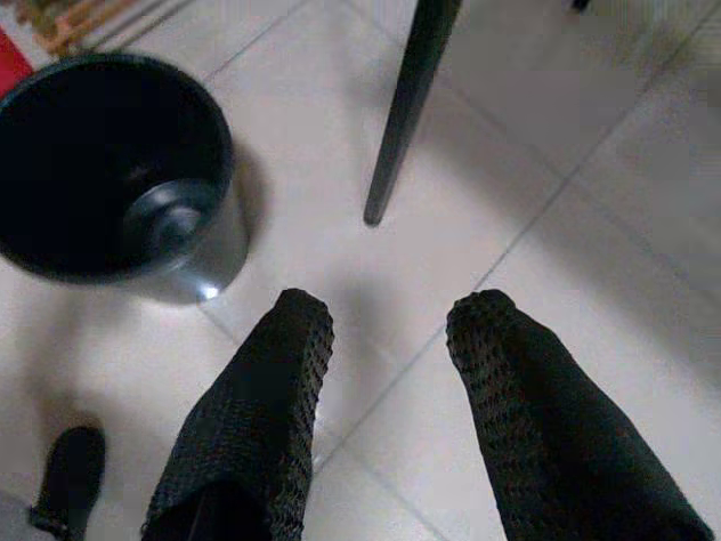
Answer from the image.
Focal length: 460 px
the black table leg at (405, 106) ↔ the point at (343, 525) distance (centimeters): 51.8
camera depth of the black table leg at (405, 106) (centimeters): 42.1
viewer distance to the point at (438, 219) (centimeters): 69.2
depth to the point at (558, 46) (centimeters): 81.2
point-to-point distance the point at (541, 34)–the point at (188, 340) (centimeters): 78.1
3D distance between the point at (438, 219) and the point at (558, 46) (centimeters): 41.6
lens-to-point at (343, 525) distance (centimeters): 60.0
